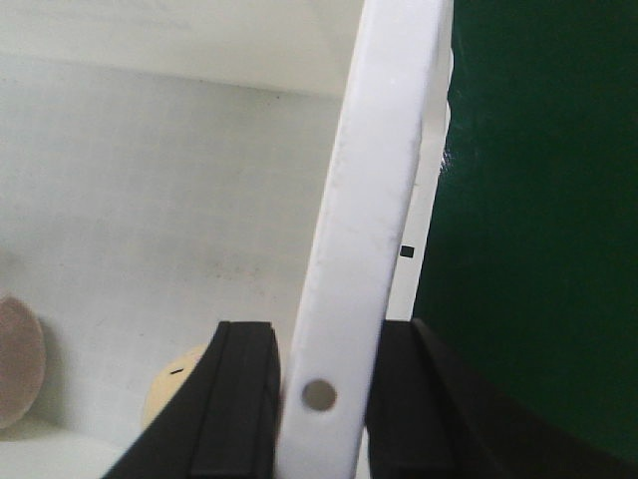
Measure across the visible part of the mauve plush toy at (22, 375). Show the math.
True size ≈ 7.8 cm
Endpoints: (22, 303), (22, 416)
Apparent size = 416 - 303 = 113 px
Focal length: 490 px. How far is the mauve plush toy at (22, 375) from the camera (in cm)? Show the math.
Distance from the camera = focal length · true size / apparent size = 490 · 7.8 / 113 = 33.8 cm
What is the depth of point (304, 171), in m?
0.346
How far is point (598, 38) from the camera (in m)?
0.378
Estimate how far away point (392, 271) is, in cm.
8.9
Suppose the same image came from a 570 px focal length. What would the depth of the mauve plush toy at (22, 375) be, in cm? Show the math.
Distance from the camera = focal length · true size / apparent size = 570 · 7.8 / 113 = 39.3 cm
